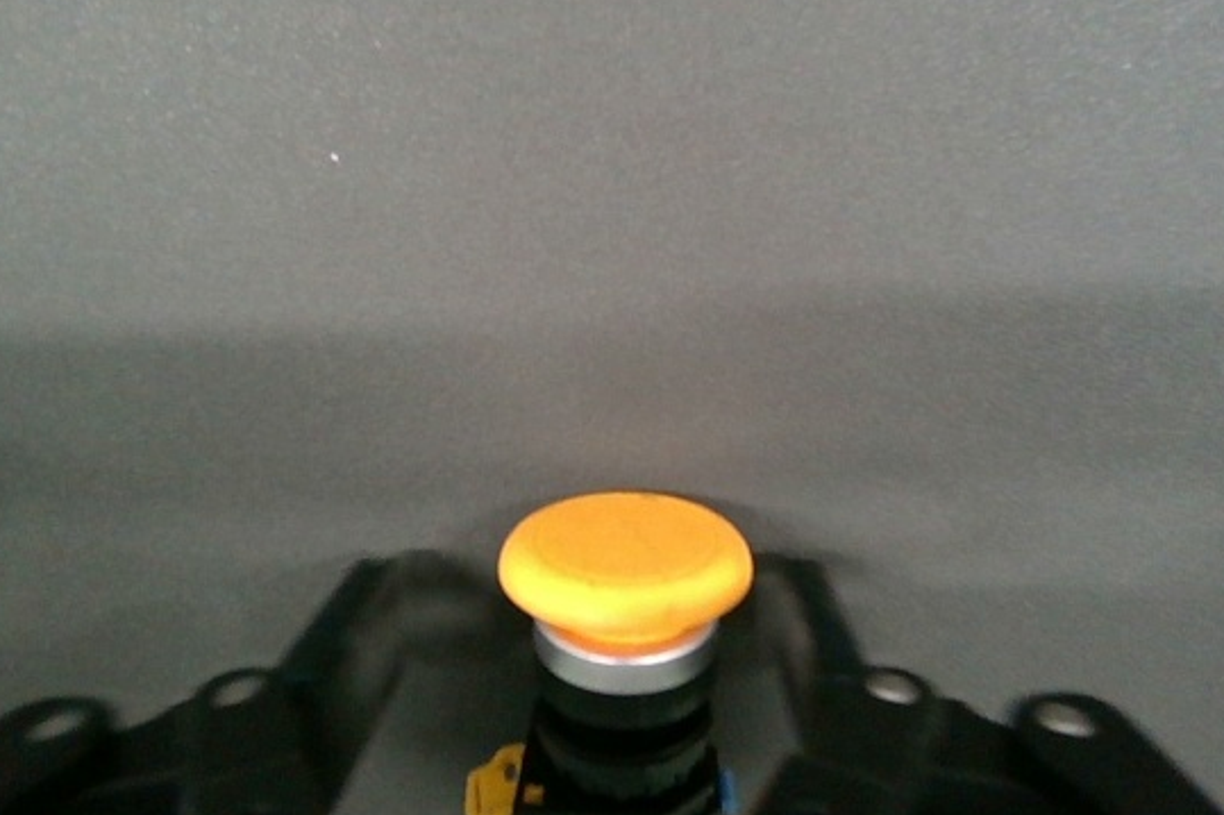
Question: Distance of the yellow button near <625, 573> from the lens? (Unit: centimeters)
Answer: Maybe 13.2 centimeters.

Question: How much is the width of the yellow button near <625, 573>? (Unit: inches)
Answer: About 1.5 inches across.

